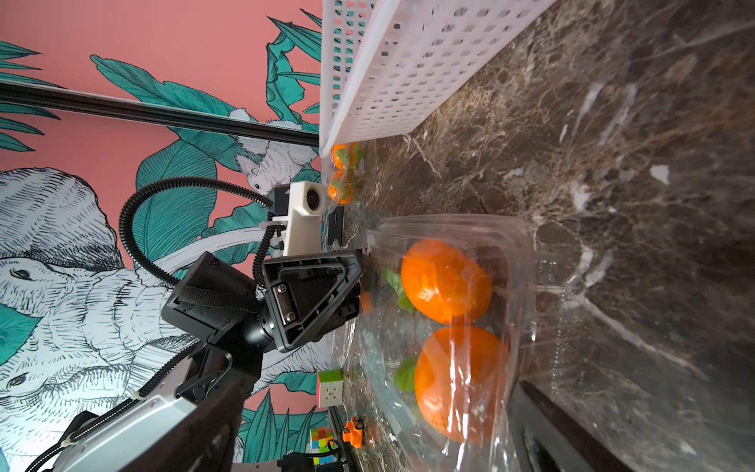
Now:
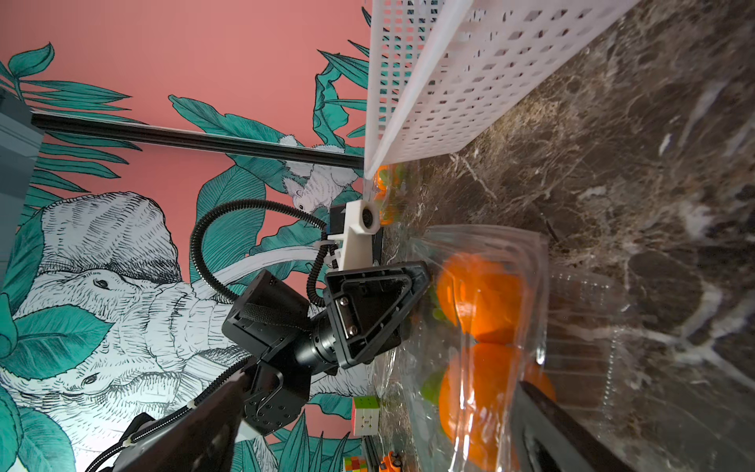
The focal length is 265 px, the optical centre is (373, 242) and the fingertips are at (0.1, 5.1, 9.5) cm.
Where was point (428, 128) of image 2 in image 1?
[378, 109]
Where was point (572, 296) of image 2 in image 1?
[498, 262]
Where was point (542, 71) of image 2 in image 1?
[476, 61]
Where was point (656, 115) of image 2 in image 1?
[558, 108]
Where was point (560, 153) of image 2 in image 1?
[491, 138]
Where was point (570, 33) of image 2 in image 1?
[496, 29]
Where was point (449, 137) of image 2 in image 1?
[399, 118]
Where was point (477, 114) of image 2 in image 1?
[423, 98]
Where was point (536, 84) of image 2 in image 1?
[473, 72]
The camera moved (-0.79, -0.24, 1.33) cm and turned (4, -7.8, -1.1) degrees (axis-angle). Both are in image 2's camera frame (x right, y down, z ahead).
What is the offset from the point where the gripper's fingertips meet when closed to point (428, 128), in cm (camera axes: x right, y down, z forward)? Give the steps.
Same point in image 1: (378, 109)
Lens distortion: small
Corrected for the turn = (378, 109) rotated by (-4, 7.8, 1.1) degrees = (416, 130)
Disparity in x = 416 − 428 = -12 px
Pixels from centre = 416 − 373 = 43 px
Depth = (focal length × move right − pixels from centre × move ahead) / disparity = (265 × (-0.79) − 43 × 1.33) / (-12) = (-209.35 − 57.19) / (-12) = -266.54 / (-12) = 22.2 cm
Right of the camera ≈ 4.6 cm
Down from the camera ≈ -9.0 cm
From the fingertips = (right, down, depth) − fingertips = (4.6, -9.0, 22.2) − (0.1, 5.1, 9.5) = (4.5, -14.1, 12.7) cm
Between the fingers? no
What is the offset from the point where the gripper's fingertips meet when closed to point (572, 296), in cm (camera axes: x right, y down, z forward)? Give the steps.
Same point in image 1: (498, 262)
Lens distortion: small
Corrected for the turn = (498, 262) rotated by (-4, 7.8, 1.1) degrees = (546, 286)
Disparity in x = 546 − 572 = -26 px
Pixels from centre = 546 − 373 = 173 px
Depth = (focal length × move right − pixels from centre × move ahead) / disparity = (265 × (-0.79) − 173 × 1.33) / (-26) = (-209.35 − 230.09) / (-26) = -439.44 / (-26) = 16.9 cm
Right of the camera ≈ 12.7 cm
Down from the camera ≈ 3.2 cm
From the fingertips = (right, down, depth) − fingertips = (12.7, 3.2, 16.9) − (0.1, 5.1, 9.5) = (12.6, -1.9, 7.4) cm
Between the fingers? no
